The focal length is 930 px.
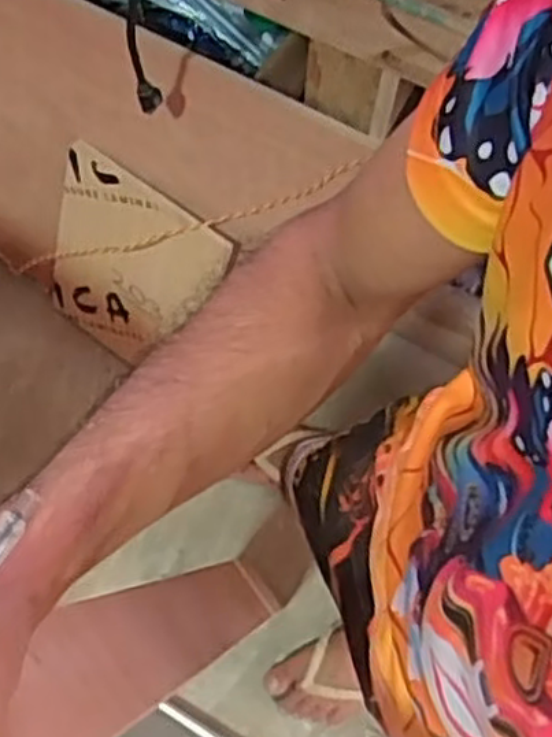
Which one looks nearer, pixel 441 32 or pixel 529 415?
pixel 529 415

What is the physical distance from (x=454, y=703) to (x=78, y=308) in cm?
116.0

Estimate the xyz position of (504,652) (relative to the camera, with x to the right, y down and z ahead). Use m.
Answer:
(0.093, 0.114, 0.398)

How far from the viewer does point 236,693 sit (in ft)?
4.66

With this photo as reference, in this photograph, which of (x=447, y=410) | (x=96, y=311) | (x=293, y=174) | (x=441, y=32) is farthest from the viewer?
(x=96, y=311)

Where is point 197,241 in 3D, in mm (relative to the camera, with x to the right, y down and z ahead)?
(-107, -173, 1257)

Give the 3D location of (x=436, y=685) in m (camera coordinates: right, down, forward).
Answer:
(0.079, 0.156, 0.489)

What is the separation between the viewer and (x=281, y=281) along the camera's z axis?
18.41 inches

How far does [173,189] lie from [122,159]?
3.16 inches

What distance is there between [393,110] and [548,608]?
70.3 cm

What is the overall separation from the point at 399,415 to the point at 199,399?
33.3 cm

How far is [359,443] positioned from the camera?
0.81 meters

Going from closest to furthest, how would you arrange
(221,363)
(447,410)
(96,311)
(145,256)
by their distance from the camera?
(221,363)
(447,410)
(145,256)
(96,311)

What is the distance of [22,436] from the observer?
151.6 cm

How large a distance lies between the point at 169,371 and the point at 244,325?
0.04 metres

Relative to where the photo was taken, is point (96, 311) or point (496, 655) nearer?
point (496, 655)

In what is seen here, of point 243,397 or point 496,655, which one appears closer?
point 496,655

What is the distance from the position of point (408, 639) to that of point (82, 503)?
8.50 inches

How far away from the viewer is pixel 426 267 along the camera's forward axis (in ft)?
1.42

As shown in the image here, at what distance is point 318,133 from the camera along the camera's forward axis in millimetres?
1069

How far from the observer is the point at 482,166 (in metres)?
0.37

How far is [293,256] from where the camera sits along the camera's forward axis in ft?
1.55

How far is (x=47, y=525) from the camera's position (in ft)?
1.27
